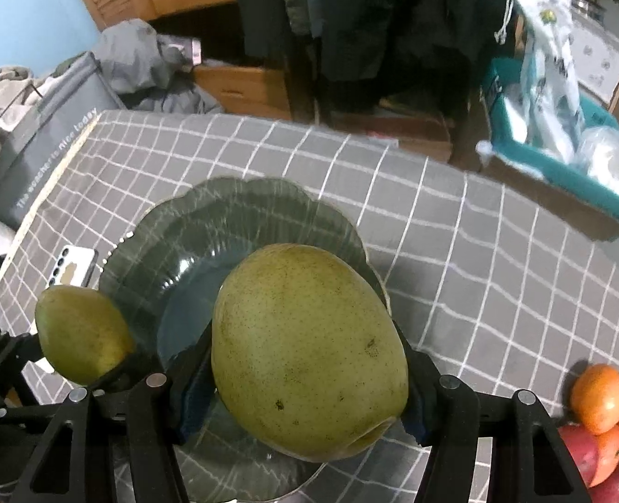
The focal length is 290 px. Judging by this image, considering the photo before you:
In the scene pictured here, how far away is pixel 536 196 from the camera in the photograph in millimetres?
331

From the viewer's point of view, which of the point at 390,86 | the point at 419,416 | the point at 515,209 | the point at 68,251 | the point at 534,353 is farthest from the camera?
the point at 390,86

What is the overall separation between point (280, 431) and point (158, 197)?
0.976ft

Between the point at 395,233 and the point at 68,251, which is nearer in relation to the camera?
the point at 395,233

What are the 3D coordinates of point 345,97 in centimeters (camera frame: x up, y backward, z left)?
(37.8, -62.4, -9.1)

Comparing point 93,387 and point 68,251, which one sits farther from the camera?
point 68,251

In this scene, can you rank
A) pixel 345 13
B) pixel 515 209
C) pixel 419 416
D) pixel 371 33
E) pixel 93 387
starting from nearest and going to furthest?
pixel 419 416, pixel 93 387, pixel 515 209, pixel 345 13, pixel 371 33

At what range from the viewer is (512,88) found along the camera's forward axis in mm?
341

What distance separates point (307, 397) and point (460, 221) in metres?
0.197

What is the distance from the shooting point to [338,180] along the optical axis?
9.75 inches

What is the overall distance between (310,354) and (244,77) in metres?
0.782

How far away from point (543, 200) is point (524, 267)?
0.247m

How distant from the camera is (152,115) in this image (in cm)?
32.4

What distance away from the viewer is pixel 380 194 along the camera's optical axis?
0.237 m

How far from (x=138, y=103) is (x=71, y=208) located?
0.455 meters

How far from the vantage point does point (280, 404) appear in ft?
0.230

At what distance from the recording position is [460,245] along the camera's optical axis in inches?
7.86

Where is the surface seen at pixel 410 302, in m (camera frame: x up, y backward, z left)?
(-0.036, -0.191, -0.071)

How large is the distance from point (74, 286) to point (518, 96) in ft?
1.968

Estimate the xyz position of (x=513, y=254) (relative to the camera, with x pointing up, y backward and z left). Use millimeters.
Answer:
(-2, -195, -171)

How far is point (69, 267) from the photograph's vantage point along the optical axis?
0.255m

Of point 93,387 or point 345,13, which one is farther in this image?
point 345,13

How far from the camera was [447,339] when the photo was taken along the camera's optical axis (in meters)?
0.172
